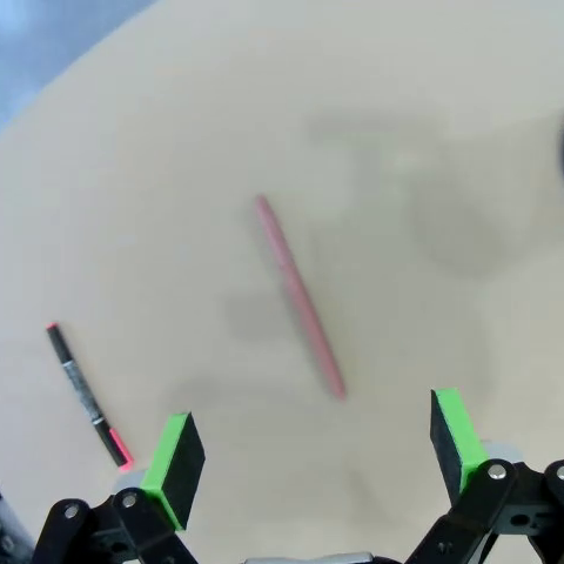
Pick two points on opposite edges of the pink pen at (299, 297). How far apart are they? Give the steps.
Actual size: about 14.5 cm
Edges: (257, 196), (342, 398)
Size in the image = sqrt((342 - 257)^2 + (398 - 196)^2) = 219 px
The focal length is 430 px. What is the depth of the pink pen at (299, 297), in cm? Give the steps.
Depth = focal length * actual size / size in the image = 430 * 14.5 / 219 = 28.5 cm
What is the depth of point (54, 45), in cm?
118.9
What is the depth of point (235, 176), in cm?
26.7
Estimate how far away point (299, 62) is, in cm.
24.7
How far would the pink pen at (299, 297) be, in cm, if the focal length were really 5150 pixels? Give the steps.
Depth = focal length * actual size / size in the image = 5150 * 14.5 / 219 = 341.0 cm
